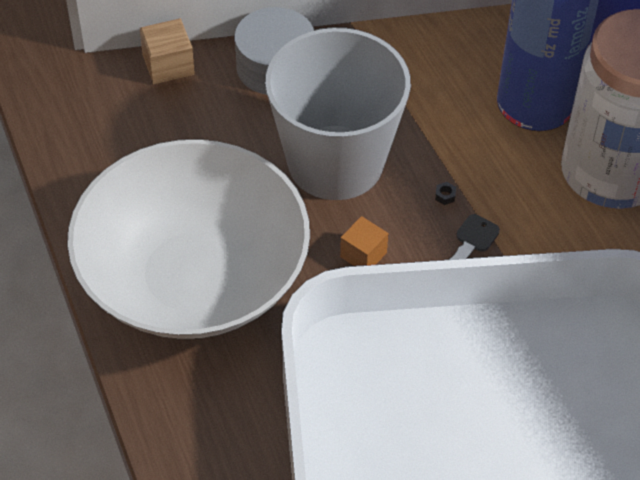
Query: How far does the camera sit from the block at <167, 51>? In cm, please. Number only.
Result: 102.6
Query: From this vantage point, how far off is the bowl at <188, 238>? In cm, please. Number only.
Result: 96.5
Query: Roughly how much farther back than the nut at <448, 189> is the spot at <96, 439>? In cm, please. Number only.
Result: 81.0
